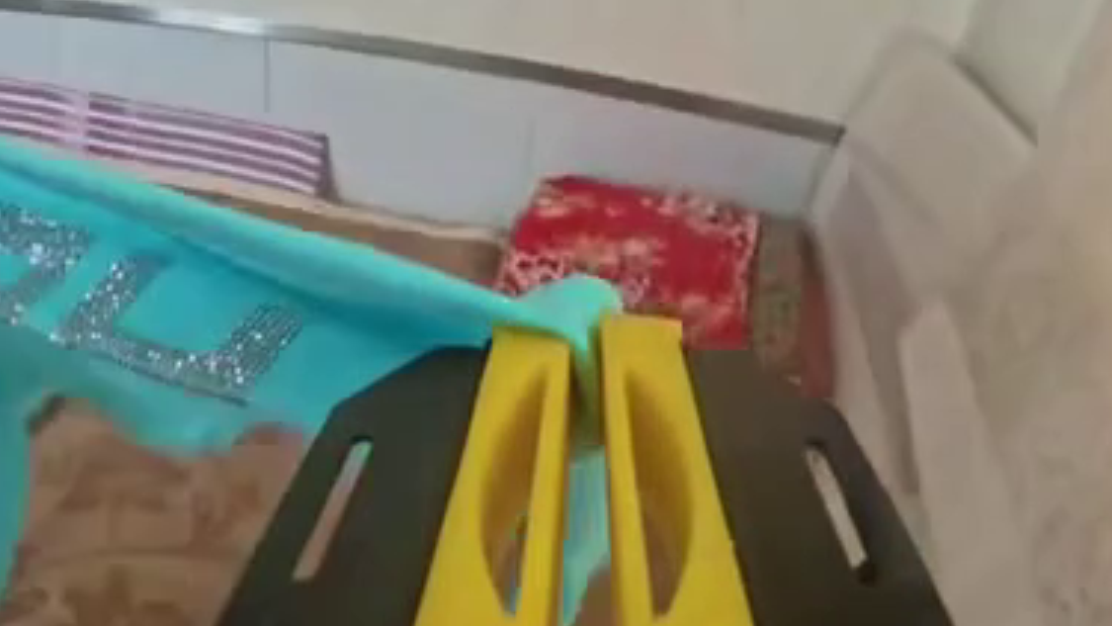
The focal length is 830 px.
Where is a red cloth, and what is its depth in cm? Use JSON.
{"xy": [686, 259], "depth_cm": 131.3}
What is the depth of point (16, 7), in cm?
152.2
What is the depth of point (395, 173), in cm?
160.5
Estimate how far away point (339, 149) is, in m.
1.60
